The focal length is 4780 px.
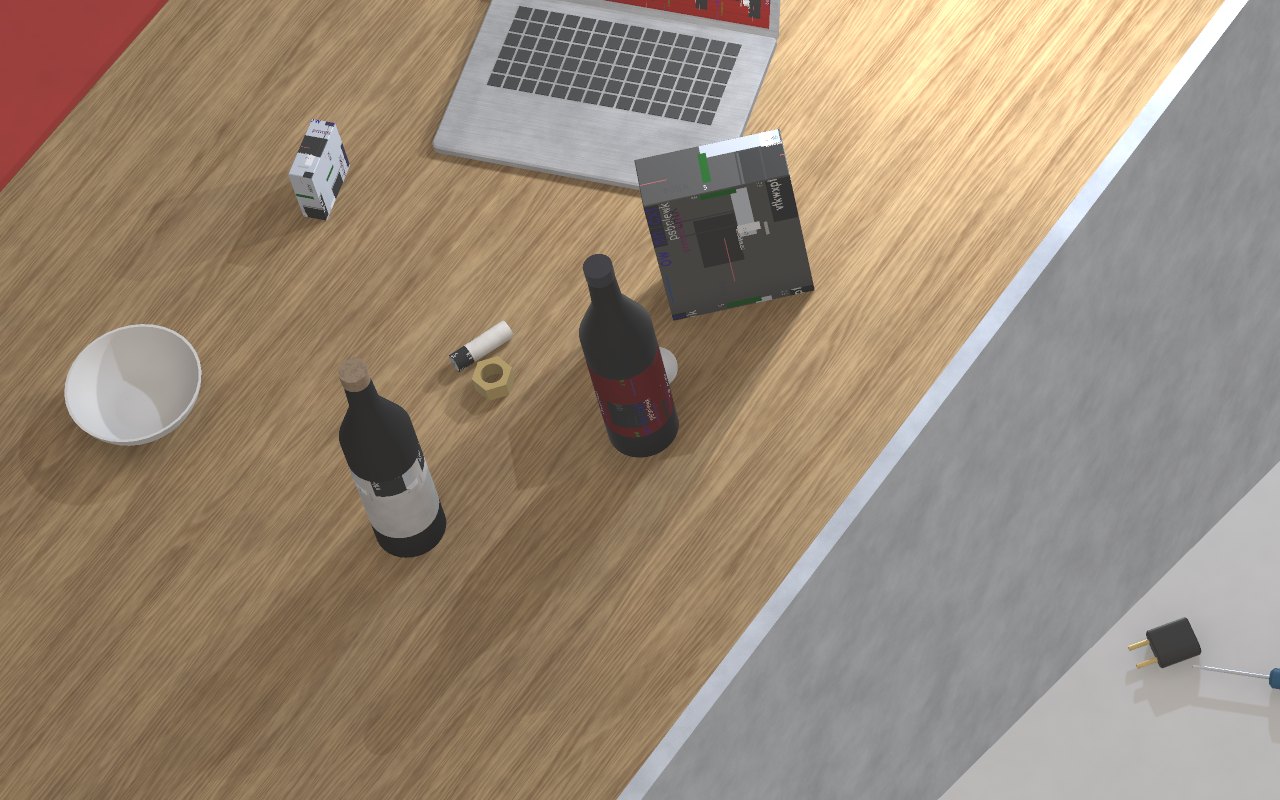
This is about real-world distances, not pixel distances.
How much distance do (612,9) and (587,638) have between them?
0.799m

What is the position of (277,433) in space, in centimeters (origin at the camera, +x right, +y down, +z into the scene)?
(-38.6, 3.6, 509.3)

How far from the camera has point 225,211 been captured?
5264mm

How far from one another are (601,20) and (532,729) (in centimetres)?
88.8

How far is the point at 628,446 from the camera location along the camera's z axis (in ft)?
16.377

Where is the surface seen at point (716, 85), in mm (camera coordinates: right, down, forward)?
(84, -344, 5238)

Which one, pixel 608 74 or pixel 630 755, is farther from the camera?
pixel 608 74

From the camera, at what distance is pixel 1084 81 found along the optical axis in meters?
5.181

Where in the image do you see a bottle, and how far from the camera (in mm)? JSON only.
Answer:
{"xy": [625, 366], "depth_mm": 4862}

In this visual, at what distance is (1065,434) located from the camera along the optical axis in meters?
4.956

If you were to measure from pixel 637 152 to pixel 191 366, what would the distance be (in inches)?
21.20

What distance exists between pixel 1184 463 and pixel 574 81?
2.614ft

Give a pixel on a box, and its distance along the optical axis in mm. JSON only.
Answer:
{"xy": [724, 224], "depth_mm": 4964}

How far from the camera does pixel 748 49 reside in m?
5.259

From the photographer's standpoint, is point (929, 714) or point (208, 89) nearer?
point (929, 714)

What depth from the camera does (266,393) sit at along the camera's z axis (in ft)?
16.809

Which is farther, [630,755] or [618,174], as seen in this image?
[618,174]

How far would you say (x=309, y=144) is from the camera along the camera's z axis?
5.193 metres

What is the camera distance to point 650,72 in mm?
5262
